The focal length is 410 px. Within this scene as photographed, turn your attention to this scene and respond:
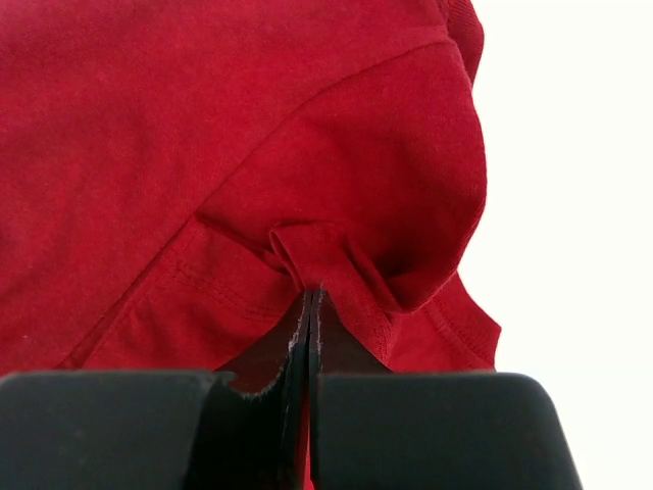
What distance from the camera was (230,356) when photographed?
168mm

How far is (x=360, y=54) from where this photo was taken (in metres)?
0.143

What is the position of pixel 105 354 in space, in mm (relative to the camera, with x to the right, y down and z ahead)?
(-86, 41, 154)

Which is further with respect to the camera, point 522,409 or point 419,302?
point 419,302

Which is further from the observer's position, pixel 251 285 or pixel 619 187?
pixel 619 187

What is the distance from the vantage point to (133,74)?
0.136 metres

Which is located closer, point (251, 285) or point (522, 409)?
point (522, 409)

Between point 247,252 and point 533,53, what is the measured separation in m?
0.158

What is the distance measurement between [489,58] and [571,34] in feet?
0.149

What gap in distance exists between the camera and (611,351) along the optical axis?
9.72 inches

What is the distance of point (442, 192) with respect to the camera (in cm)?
14.2

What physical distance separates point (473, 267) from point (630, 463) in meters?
0.209

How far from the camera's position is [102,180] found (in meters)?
0.143

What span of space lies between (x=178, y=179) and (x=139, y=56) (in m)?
0.042

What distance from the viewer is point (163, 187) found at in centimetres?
14.6

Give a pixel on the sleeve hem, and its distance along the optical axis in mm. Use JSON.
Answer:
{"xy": [311, 276], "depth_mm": 151}

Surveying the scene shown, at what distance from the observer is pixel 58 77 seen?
132 millimetres

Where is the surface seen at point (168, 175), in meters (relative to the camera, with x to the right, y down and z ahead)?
(-0.058, -0.026, 0.146)
